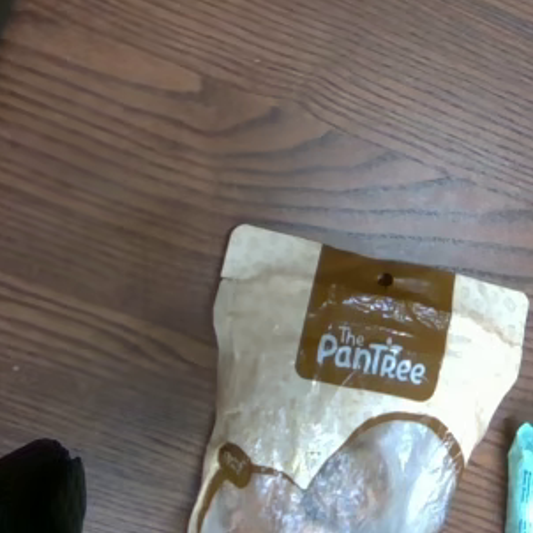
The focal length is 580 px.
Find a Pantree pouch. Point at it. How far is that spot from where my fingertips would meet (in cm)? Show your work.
Where the fingertips would meet: at (346, 475), depth ≈ 9.5 cm
Pantree pouch: at (371, 345), depth ≈ 27.0 cm
Ahead = object depth − fingertip depth = 27.0 − 9.5 = 17.5 cm
Right of the fingertips ≈ 1.0 cm
Down from the fingertips ≈ 0.0 cm
Straight-line distance = √(ahead² + right² + down²) = √(17.5² + 1.0² + 0.0²) = 17.5 cm
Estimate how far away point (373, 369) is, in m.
0.27
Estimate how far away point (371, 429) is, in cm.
27.1
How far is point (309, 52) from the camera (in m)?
0.29
